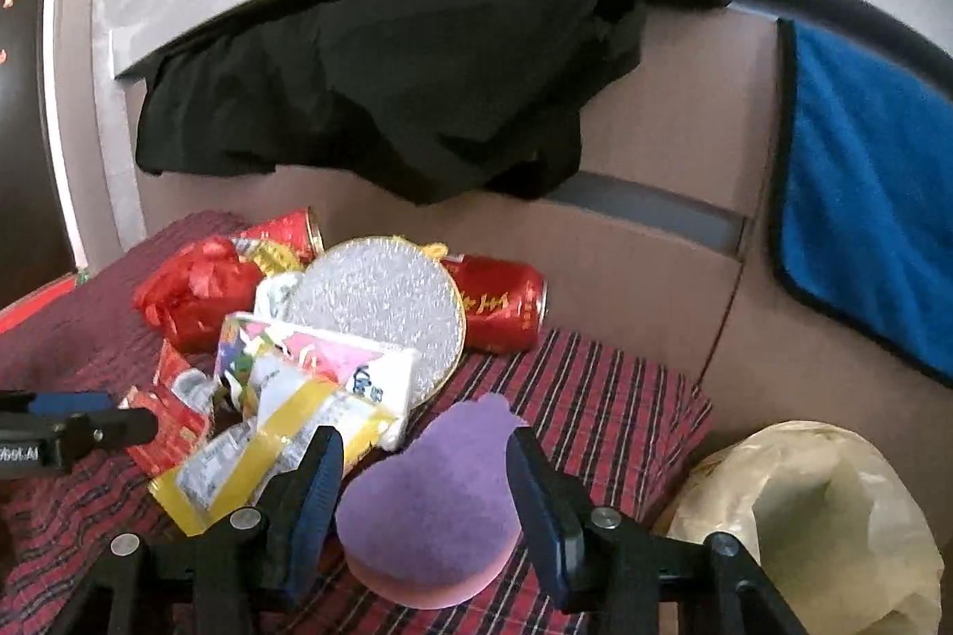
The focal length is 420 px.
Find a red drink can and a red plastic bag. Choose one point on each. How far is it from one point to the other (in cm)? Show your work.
Red drink can: pixel (504, 294), depth: about 26.1 cm
Red plastic bag: pixel (203, 282), depth: about 24.8 cm
Gap across the image: about 19.4 cm
Depth gap = 26.1 - 24.8 = 1.3 cm
Distance = sqrt(gap across the image^2 + depth gap^2) = sqrt(19.4^2 + 1.3^2) = 19.4 cm
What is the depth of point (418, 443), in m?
0.185
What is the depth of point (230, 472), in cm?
15.9
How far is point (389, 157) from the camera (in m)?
0.269
